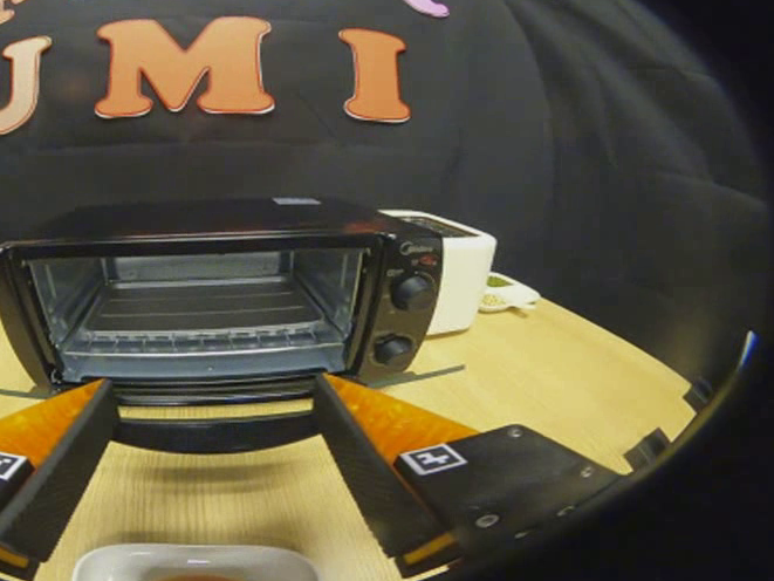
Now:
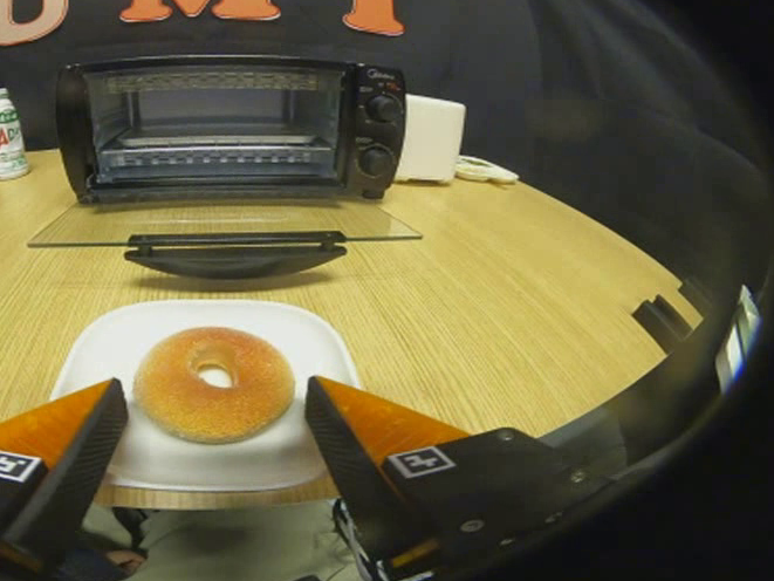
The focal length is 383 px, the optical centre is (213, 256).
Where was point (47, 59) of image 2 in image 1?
[19, 160]
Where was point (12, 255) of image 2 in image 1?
out of view
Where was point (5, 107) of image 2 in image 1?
out of view
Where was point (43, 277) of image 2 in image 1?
hidden
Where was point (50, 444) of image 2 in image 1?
on the gripper
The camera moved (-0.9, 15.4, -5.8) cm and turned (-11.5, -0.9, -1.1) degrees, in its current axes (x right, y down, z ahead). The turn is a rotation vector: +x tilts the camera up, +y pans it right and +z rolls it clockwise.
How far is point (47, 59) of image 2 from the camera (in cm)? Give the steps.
Same point in image 1: (19, 160)
Lens distortion: too large to triangulate
Depth by eye: about 74.8 cm
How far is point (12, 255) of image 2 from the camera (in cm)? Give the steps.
Same point in image 1: out of view, so can't triangulate
Depth by eye: about 33.4 cm
